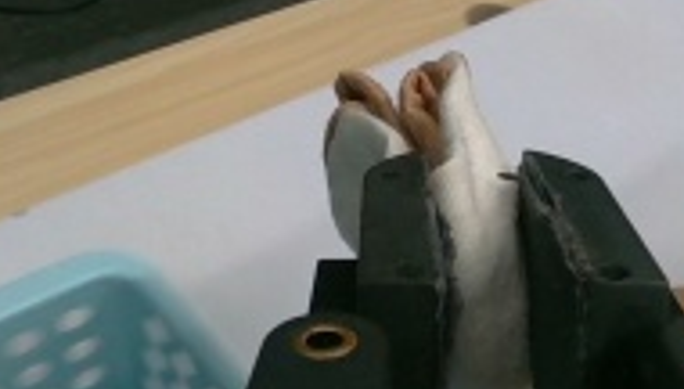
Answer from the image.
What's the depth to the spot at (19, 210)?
Its depth is about 383 mm.
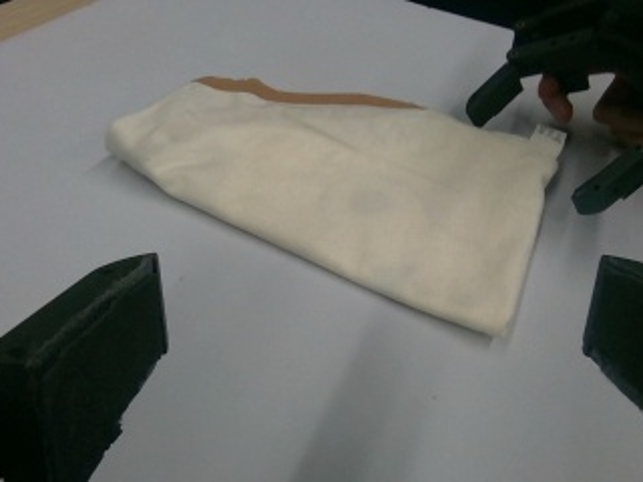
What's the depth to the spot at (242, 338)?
Its depth is about 192 mm.
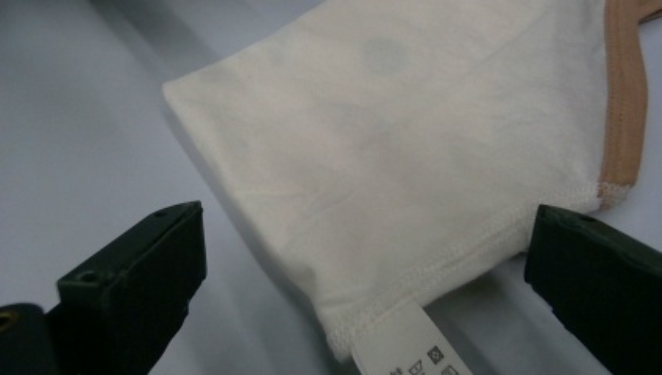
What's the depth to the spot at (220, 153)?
Its depth is about 126 mm.
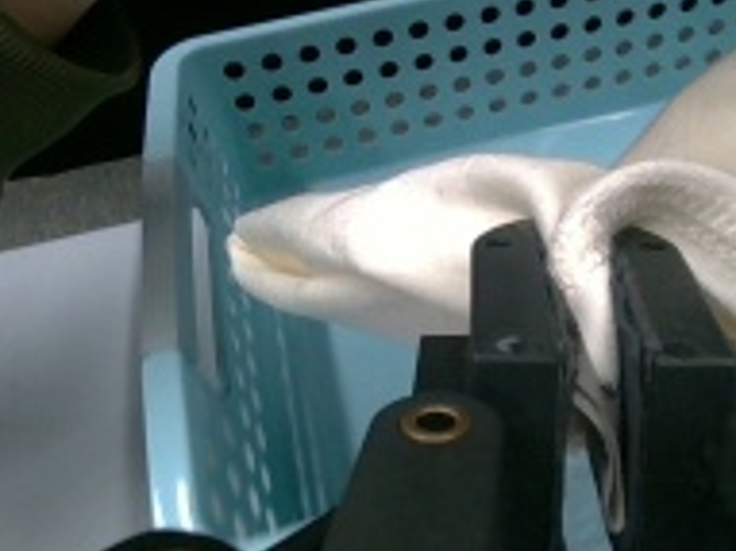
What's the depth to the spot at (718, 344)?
Its depth is about 74 mm.
